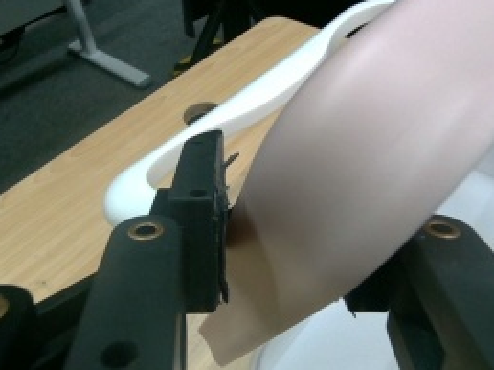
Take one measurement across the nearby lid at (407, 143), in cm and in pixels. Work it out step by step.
Real size ≈ 2.9 cm
Edges: (321, 67), (456, 187)
Size in the image = √((456 − 321)² + (187 − 67)²) = 181 px
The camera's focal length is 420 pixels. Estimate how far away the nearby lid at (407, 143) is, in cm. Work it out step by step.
Distance from the camera = focal length × real size / size in the image = 420 × 2.9 / 181 = 6.7 cm
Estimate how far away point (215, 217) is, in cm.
8.3
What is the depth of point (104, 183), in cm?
43.7
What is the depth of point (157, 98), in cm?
53.3
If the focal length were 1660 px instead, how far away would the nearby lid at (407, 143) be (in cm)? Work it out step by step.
Distance from the camera = focal length × real size / size in the image = 1660 × 2.9 / 181 = 26.6 cm
